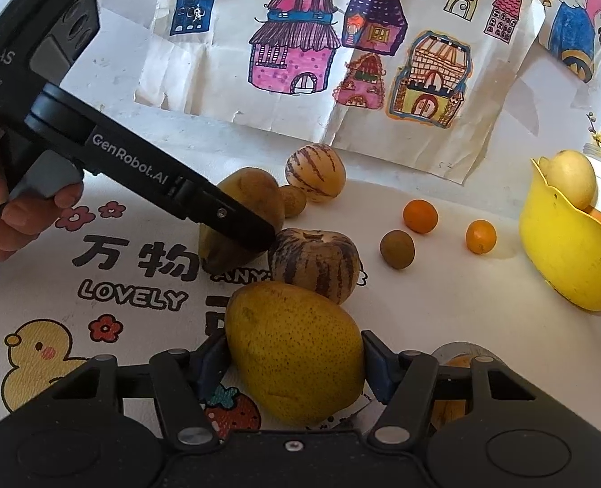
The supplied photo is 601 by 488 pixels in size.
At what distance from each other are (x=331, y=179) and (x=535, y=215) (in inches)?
9.03

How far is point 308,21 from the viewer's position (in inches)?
9.92

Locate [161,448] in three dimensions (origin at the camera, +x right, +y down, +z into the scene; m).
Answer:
(-0.025, 0.036, 0.048)

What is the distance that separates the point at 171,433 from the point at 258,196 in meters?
0.154

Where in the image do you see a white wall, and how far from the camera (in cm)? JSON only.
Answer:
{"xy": [102, 61], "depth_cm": 25.2}

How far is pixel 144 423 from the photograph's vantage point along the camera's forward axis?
4.58 inches

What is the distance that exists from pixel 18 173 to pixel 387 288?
24.5 cm

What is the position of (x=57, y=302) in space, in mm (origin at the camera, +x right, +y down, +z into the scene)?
(-138, 32, 152)

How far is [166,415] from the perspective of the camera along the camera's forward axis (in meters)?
0.058

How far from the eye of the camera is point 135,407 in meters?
0.119

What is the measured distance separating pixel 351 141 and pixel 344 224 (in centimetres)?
9.6

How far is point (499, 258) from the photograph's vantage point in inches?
12.28

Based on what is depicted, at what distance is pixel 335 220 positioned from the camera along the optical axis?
0.935 ft

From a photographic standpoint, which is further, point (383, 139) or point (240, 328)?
point (383, 139)

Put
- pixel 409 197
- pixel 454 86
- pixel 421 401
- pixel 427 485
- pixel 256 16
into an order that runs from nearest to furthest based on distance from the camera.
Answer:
1. pixel 427 485
2. pixel 421 401
3. pixel 256 16
4. pixel 454 86
5. pixel 409 197

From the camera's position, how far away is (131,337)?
153 millimetres

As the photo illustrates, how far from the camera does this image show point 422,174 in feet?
1.195

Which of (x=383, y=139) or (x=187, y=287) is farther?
(x=383, y=139)
